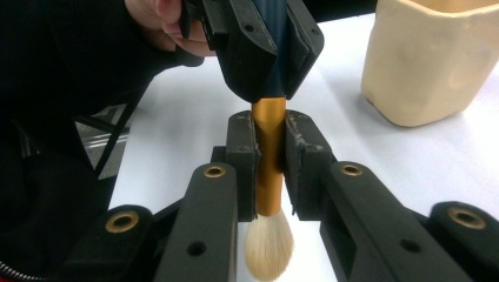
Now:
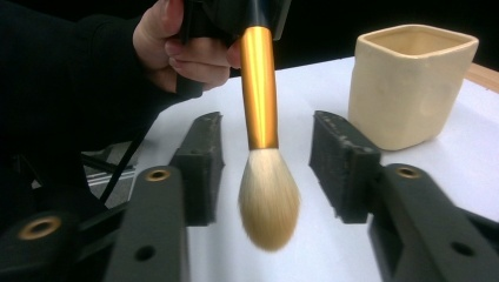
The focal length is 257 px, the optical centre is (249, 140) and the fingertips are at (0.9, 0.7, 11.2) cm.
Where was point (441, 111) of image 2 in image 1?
[474, 82]
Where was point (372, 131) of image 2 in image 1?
[388, 104]
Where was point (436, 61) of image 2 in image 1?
[478, 21]
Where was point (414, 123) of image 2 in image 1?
[439, 97]
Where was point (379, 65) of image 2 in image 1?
[405, 25]
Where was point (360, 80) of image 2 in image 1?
[380, 44]
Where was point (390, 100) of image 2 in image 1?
[413, 69]
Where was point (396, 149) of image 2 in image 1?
[413, 126]
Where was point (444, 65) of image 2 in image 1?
[488, 26]
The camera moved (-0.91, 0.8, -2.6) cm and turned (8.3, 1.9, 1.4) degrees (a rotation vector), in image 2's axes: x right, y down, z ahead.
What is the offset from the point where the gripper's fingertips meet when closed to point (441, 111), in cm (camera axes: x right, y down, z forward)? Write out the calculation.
Match in image 1: (474, 82)
Lens distortion: small, but the point shifts too little to triangulate reliably
Estimated depth ≈ 25.5 cm
Right of the camera ≈ 19.4 cm
Down from the camera ≈ -3.0 cm
Offset = (right, down, depth) − fingertips = (19.4, -3.0, 25.5) − (0.9, 0.7, 11.2) = (18.5, -3.7, 14.3) cm
Would closing now pinch that exact spot? no
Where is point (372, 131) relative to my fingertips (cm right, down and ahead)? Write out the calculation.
Match in image 1: (388, 104)
Lens distortion: small
Without the rotation = (388, 104) rotated by (-8.3, -1.9, -1.4) degrees = (375, 139)
Shift in y = 139 − 131 = 8 px, too small to triangulate
Estimated depth ≈ 27.9 cm
Right of the camera ≈ 13.5 cm
Down from the camera ≈ -1.1 cm
Offset = (right, down, depth) − fingertips = (13.5, -1.1, 27.9) − (0.9, 0.7, 11.2) = (12.6, -1.8, 16.7) cm
Would closing now pinch that exact spot? no
